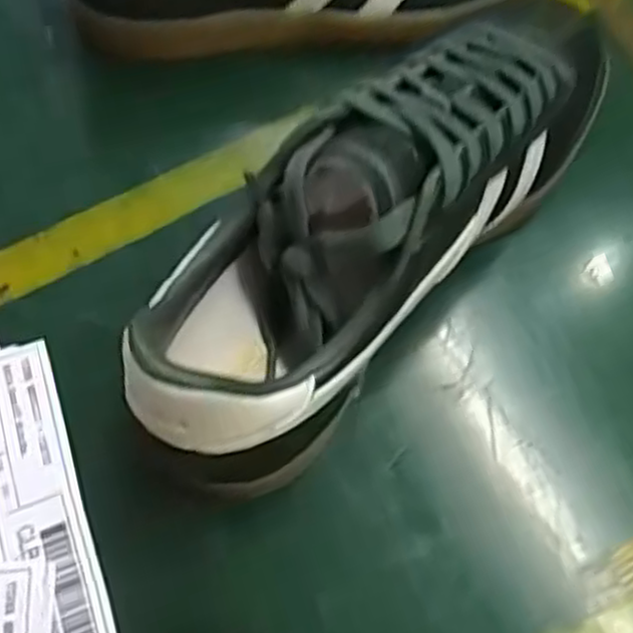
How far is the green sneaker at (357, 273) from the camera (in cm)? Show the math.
Edge pixels: (572, 8), (161, 466)
Real size across the line of sight ≈ 23.7 cm
Size in pixels = √((572 − 161)² + (466 − 8)²) = 615 px
Focal length ≈ 750 px
Distance from the camera = focal length × real size ÷ size in pixels = 750 × 23.7 ÷ 615 = 28.9 cm
